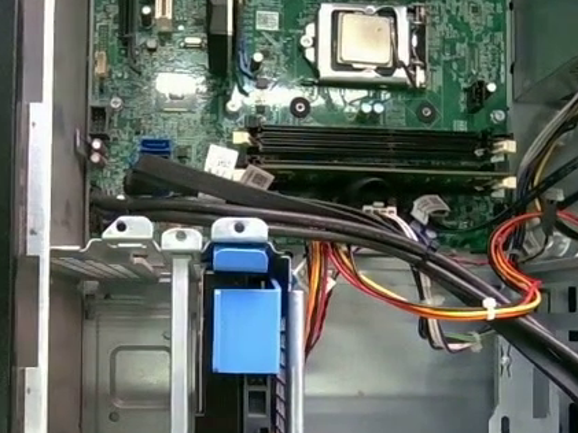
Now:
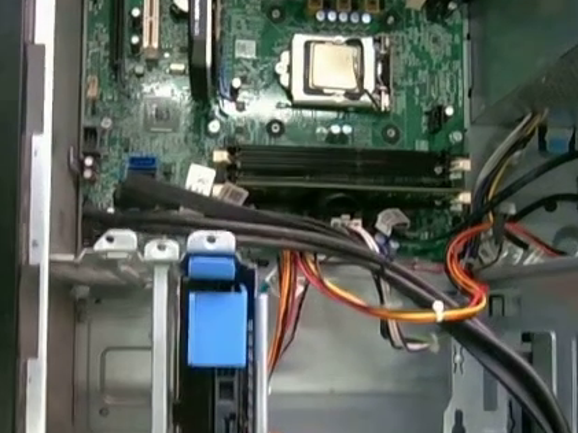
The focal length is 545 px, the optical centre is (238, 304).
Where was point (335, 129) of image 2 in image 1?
[366, 108]
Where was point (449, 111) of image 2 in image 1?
[491, 88]
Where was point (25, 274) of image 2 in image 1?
[22, 266]
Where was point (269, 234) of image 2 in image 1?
[299, 223]
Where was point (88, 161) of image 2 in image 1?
[96, 143]
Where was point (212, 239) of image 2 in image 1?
[240, 226]
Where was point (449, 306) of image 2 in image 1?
[501, 302]
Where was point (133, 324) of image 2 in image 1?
[147, 321]
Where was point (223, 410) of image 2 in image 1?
[253, 424]
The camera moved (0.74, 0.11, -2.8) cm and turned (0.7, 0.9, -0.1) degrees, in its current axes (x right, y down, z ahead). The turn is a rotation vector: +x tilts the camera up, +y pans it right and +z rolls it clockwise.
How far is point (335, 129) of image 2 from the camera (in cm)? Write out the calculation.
Match in image 1: (366, 108)
Lens distortion: small
Corrected for the turn = (366, 108) rotated by (-0.7, -0.9, 0.1) degrees = (357, 116)
Shift in x = 357 - 335 = 22 px
Pixels from centre = 357 - 238 = 119 px
Depth = (focal length * move right - pixels from centre * move ahead) / shift = (545 * 0.74 - 119 * (-2.8)) / 22 = (403.3 - (-333.2)) / 22 = 736.5 / 22 = 33.5 cm
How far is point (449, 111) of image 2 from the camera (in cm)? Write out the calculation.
Match in image 1: (491, 88)
Lens distortion: small
Corrected for the turn = (491, 88) rotated by (-0.7, -0.9, 0.1) degrees = (480, 98)
Shift in x = 480 - 449 = 31 px
Pixels from centre = 480 - 238 = 242 px
Depth = (focal length * move right - pixels from centre * move ahead) / shift = (545 * 0.74 - 242 * (-2.8)) / 31 = (403.3 - (-677.6)) / 31 = 1080.9 / 31 = 34.9 cm
